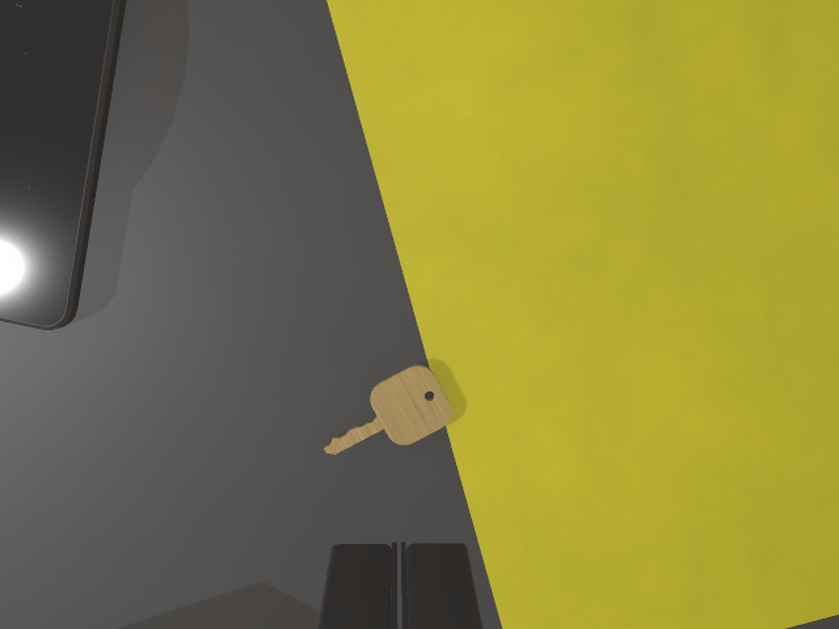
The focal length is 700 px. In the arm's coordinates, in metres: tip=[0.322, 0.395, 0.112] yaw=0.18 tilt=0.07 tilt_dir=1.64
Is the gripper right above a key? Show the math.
Key: pixel (401, 409)
Where the gripper would land: (394, 379)
Offset right in the image: about 0.003 m
Offset up in the image: about -0.012 m
Image right, in the arm's axes = (cos(yaw), sin(yaw)) = (cos(0.18), sin(0.18)) = (0.984, 0.179)
Image up, in the arm's axes = (-sin(yaw), cos(yaw)) = (-0.179, 0.984)
Move = offset right * image right + offset up * image up = 0.003 * (0.984, 0.179) + (-0.012) * (-0.179, 0.984) = (0.005, -0.011) m
Goal = tip + move = (0.322, 0.395) + (0.005, -0.011) = (0.327, 0.384) m
Distance to move = sqrt(0.005^2 + (-0.011)^2) = 0.012 m
Lined up (within 0.02 m)? 0.012 < 0.02, so yes
